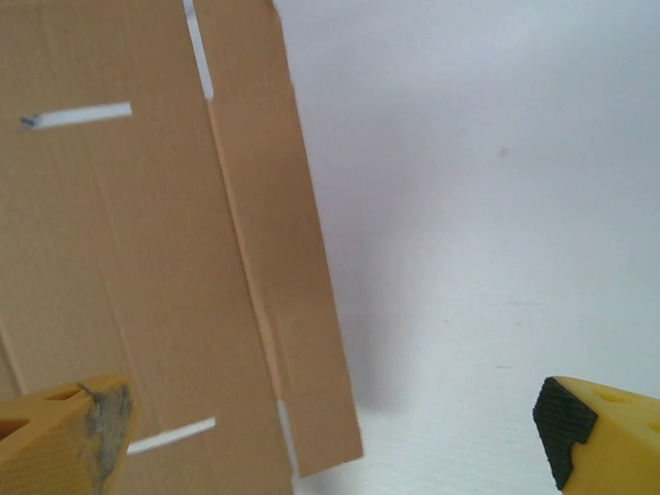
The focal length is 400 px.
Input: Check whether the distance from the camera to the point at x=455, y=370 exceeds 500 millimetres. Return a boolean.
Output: false
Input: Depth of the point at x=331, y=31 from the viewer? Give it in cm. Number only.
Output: 33.6
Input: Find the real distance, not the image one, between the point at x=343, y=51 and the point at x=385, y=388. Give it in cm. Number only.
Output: 25.6
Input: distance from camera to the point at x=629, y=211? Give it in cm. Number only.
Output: 18.9
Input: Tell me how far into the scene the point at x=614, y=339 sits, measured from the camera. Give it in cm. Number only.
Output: 18.1
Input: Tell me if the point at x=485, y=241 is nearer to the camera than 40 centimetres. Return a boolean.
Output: true
